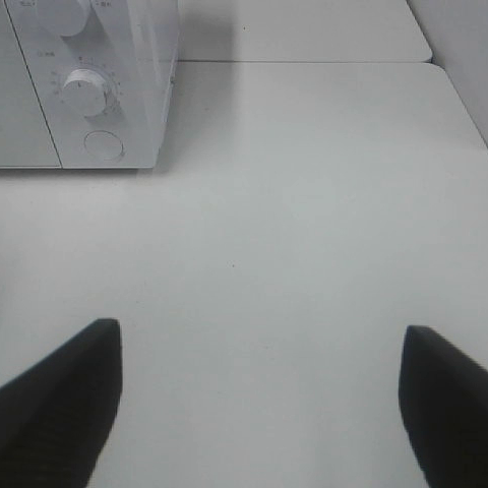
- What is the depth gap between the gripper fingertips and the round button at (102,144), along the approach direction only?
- Estimated 38.4 centimeters.
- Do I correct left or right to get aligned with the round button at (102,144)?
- Left!
